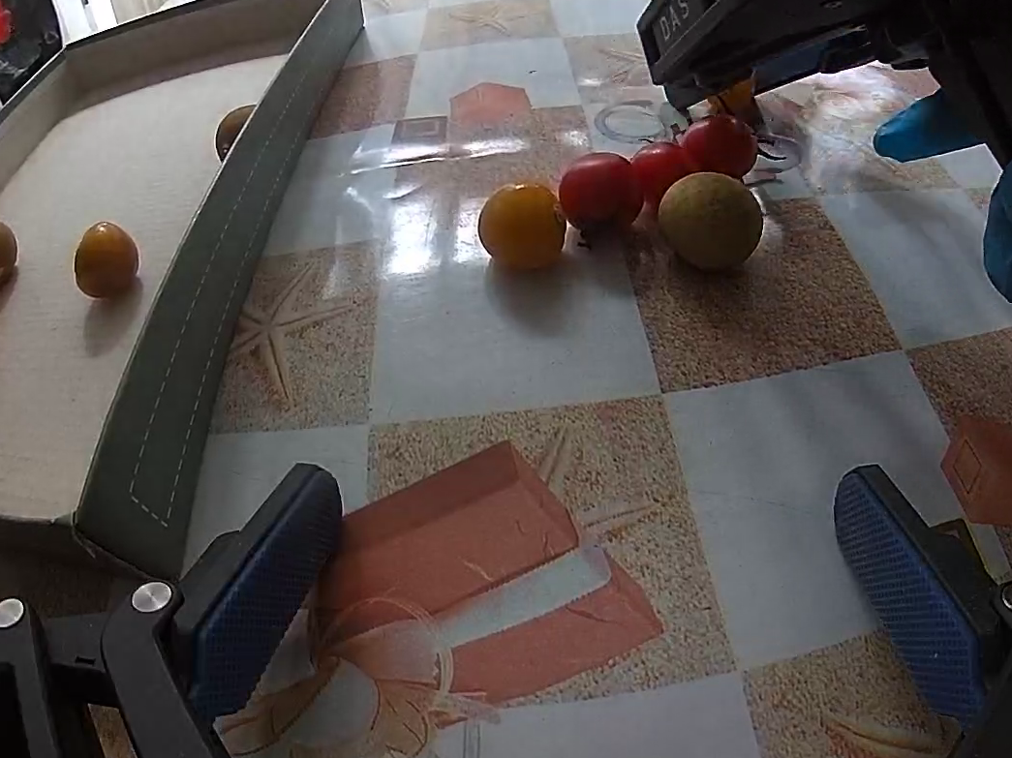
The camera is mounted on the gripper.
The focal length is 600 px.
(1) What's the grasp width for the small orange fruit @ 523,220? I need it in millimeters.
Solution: Best guess: 22 mm.
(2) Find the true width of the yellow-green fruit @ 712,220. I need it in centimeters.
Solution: It measures about 3 cm.
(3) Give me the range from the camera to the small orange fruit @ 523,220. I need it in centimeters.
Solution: It's 15 cm away.
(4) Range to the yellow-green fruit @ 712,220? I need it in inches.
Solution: 6 in, roughly.
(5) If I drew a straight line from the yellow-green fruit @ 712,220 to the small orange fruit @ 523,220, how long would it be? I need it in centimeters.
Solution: It comes to 5 cm.
